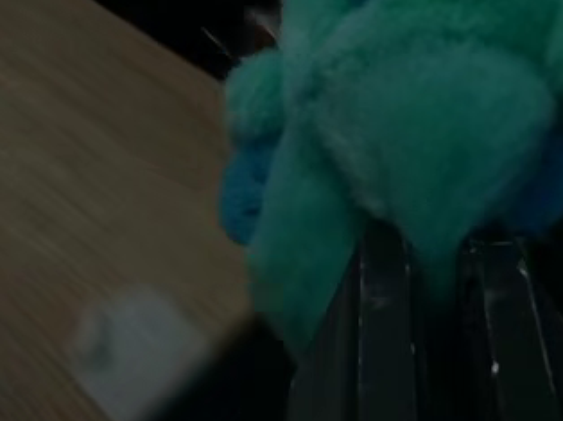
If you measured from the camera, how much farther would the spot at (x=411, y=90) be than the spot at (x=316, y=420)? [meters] 0.025
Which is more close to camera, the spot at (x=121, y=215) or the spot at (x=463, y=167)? spot at (x=463, y=167)
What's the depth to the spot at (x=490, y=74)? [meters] 0.096
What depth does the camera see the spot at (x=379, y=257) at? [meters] 0.092
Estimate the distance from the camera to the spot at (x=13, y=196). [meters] 0.312
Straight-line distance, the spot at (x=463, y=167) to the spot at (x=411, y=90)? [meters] 0.013
